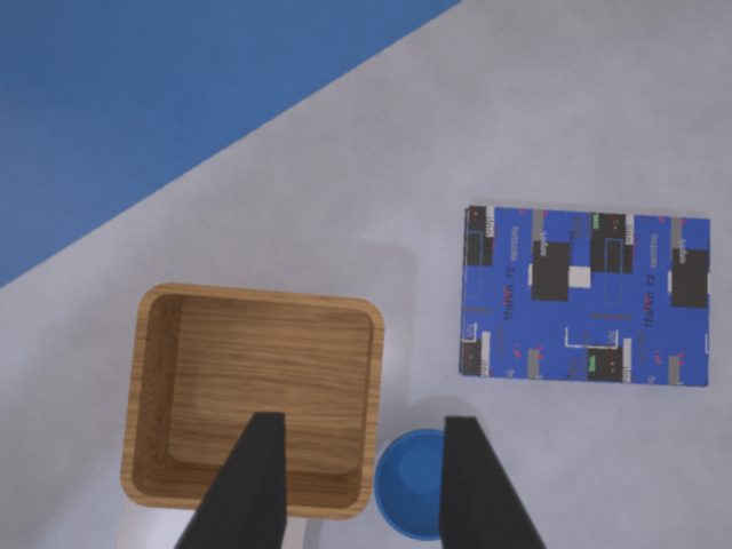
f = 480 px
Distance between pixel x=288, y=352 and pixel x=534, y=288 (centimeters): 20.4 centimeters
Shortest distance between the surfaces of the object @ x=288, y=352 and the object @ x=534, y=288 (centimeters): 6.8 centimeters
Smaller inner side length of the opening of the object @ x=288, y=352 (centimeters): 13.2 centimeters
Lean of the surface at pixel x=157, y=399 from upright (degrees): 0 deg
